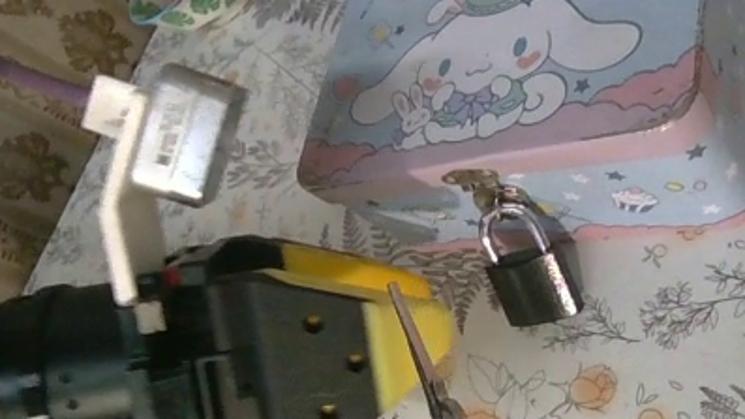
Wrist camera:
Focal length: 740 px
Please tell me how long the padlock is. It measures roughly 5.0 cm.
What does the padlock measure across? About 2.8 cm across.
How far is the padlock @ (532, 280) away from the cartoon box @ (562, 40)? Best guess: 9.0 cm.
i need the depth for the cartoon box It's 25.1 cm away.
